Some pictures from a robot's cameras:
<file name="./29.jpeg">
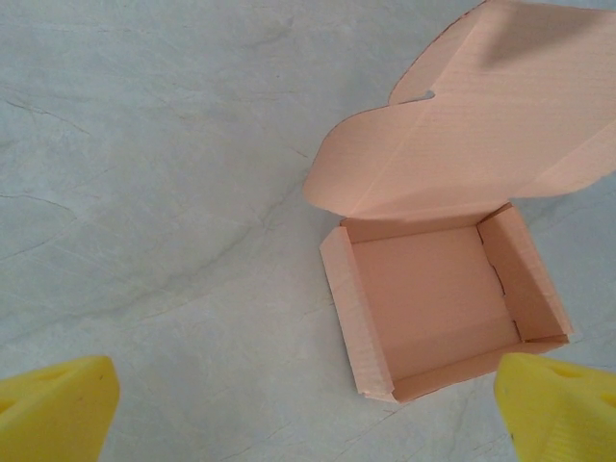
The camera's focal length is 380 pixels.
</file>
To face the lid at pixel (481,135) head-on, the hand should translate 8.9 cm to the right and 3.4 cm up.
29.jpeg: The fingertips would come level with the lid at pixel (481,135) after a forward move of 12.1 cm.
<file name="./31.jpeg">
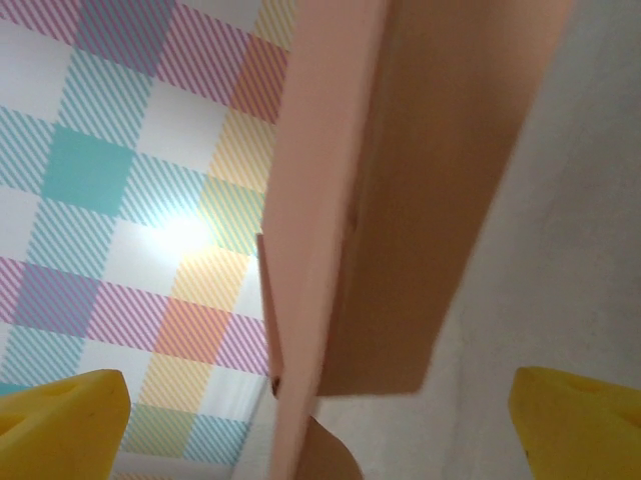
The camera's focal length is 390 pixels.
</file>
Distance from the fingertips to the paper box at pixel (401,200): 4.8 cm.
